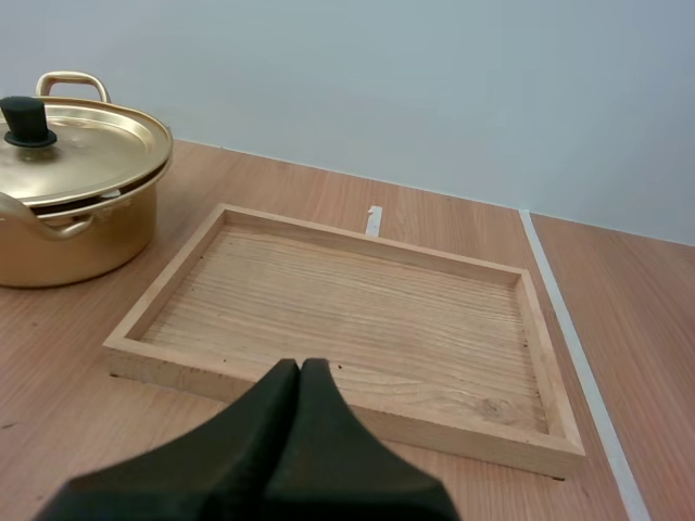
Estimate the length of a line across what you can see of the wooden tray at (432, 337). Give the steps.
Real span ≈ 25.9 cm
Edge pixels: (150, 287), (560, 378)
Apparent span = √((560 − 150)² + (378 − 287)²) = 420 px
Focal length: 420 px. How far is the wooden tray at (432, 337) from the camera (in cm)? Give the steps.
Distance from the camera = focal length × real span / apparent span = 420 × 25.9 / 420 = 25.9 cm
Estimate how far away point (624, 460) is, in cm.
24.5
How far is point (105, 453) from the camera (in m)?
0.20
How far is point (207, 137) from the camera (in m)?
0.47
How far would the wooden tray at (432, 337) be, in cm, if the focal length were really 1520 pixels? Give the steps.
Distance from the camera = focal length × real span / apparent span = 1520 × 25.9 / 420 = 93.7 cm
